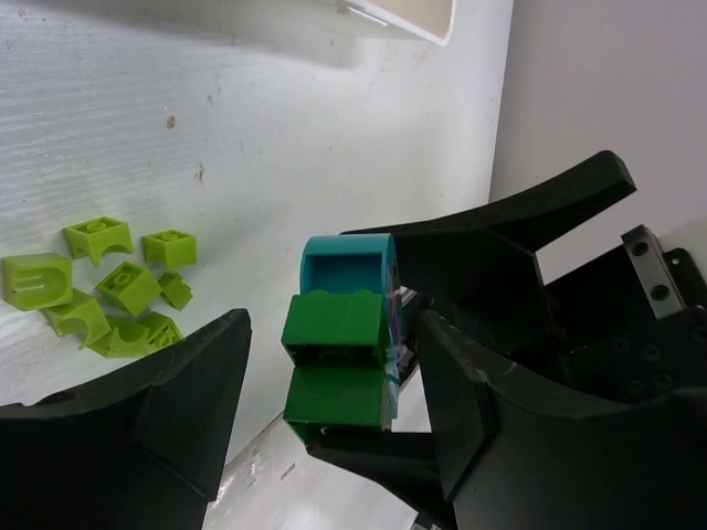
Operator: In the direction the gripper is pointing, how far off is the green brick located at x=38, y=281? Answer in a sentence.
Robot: The remaining forward travel before the fingers are even with the green brick located at x=38, y=281 is 0.008 metres.
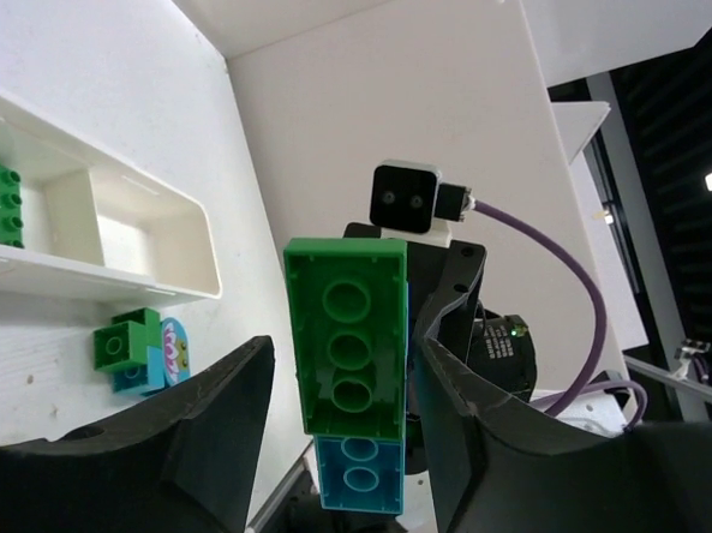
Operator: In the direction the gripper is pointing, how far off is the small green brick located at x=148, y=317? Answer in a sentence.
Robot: The remaining forward travel before the fingers are even with the small green brick located at x=148, y=317 is 0.138 metres.
